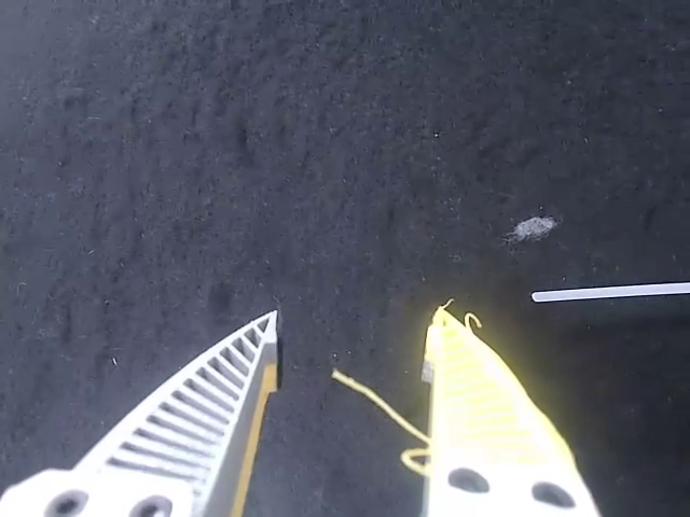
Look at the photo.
Q: I need the depth offset of the spot at pixel column 490, row 100 relative to the white tube at column 609, row 292, please. (in millimeters)
A: About 33 mm.
Q: For the log: distance between the spot at pixel column 490, row 100 and the white tube at column 609, row 292, in millimeters?
A: About 87 mm.
Q: distance camera the spot at pixel column 152, row 25
(in millimeters)
A: About 277 mm.
Q: Which object, the spot at pixel column 46, row 391 or the spot at pixel column 546, row 124, has more distance to the camera?
A: The spot at pixel column 46, row 391.
Q: how far away is the spot at pixel column 198, row 80 from the camera in this shot
(in millimeters)
A: About 253 mm.
